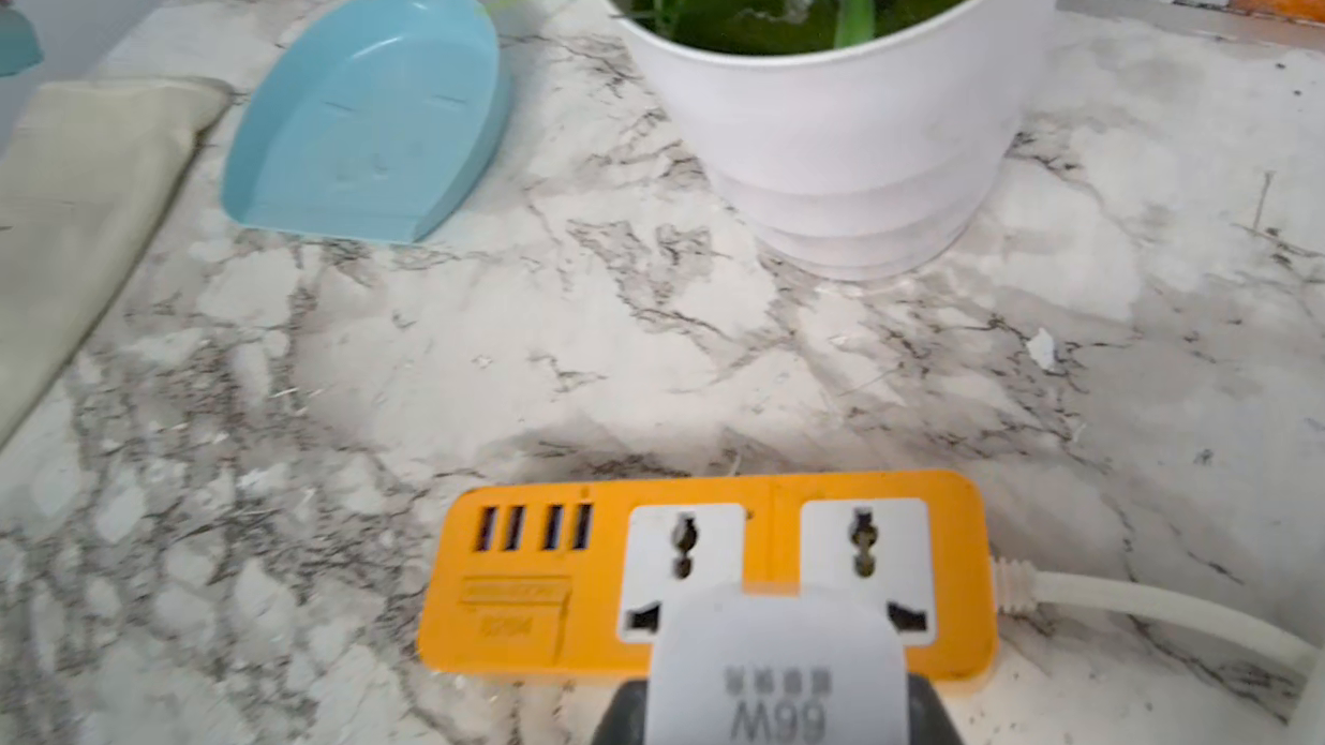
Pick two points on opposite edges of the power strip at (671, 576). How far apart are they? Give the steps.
Actual span ≈ 15.4 cm
Edges: (432, 576), (991, 576)
Apparent span = 991 - 432 = 559 px
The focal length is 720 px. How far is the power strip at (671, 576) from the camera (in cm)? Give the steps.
Distance from the camera = focal length · actual span / apparent span = 720 · 15.4 / 559 = 19.8 cm
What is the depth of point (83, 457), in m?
0.303
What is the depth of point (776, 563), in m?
0.188
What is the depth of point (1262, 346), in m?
0.217
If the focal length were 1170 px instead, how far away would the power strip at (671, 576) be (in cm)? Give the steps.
Distance from the camera = focal length · actual span / apparent span = 1170 · 15.4 / 559 = 32.2 cm
